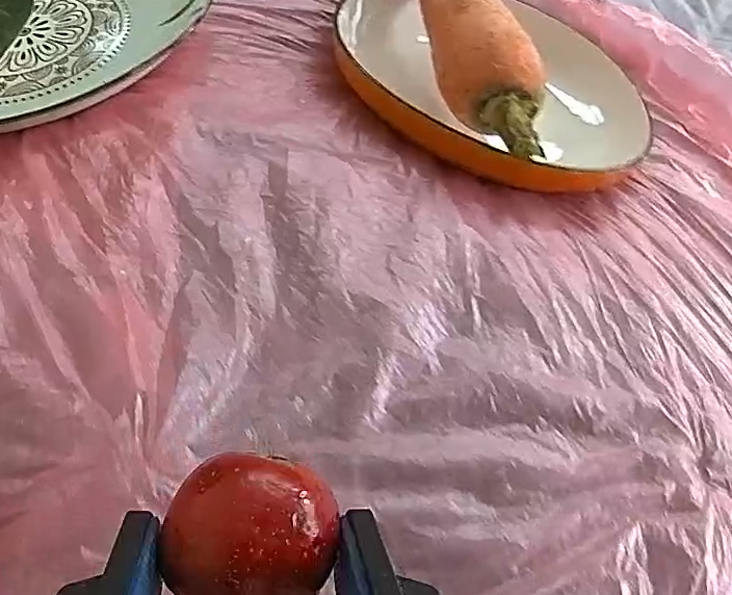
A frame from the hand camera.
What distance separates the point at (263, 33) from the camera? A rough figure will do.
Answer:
Approximately 30 cm.
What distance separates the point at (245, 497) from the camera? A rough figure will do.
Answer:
Approximately 10 cm.
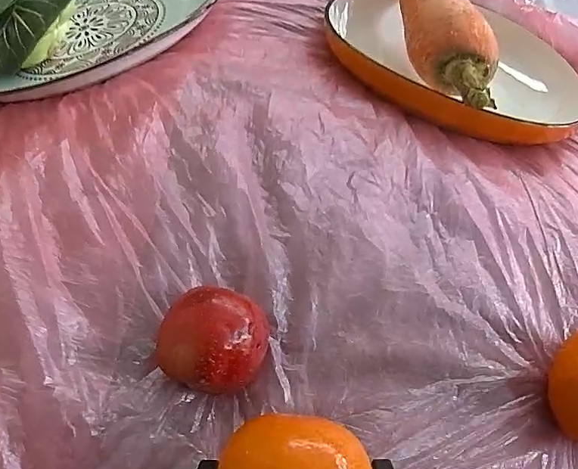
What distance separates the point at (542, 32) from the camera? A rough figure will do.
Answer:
Approximately 30 cm.
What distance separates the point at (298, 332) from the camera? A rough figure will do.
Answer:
Approximately 15 cm.
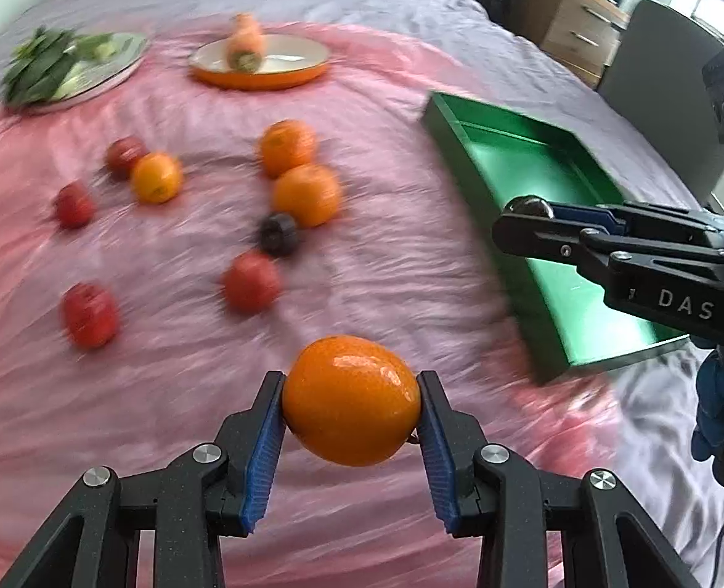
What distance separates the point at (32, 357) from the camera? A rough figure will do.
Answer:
Approximately 15 cm.
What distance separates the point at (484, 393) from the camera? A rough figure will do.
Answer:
Approximately 20 cm.
